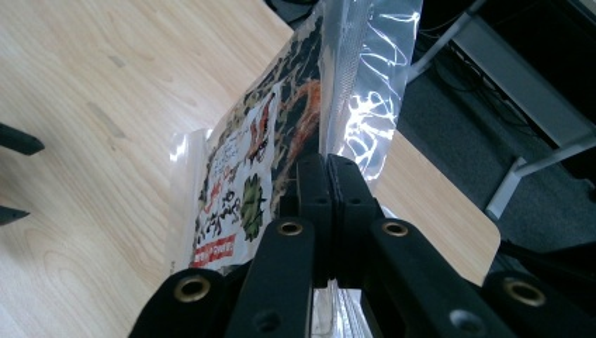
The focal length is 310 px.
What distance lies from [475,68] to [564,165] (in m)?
0.721

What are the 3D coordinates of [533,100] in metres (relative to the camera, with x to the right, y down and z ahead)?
(1.055, -0.304, 1.355)

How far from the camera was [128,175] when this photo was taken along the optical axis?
0.344m

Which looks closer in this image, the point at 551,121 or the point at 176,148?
the point at 176,148

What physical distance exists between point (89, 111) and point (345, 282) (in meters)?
0.393

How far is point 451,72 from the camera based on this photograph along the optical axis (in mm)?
1764

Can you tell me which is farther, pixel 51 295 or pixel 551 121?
pixel 551 121

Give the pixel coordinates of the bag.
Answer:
(246, 183)

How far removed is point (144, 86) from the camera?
0.398m

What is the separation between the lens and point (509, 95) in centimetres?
141.8

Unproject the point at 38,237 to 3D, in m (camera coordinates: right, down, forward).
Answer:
(-0.251, 0.066, 0.294)

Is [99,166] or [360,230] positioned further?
[99,166]

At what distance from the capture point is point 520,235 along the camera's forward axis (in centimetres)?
136.1

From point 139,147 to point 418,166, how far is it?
40.5cm

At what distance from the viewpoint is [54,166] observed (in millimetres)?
324

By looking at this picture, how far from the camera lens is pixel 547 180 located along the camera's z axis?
158.8 cm

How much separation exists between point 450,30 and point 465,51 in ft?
0.451

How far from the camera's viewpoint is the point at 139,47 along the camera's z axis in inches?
16.54
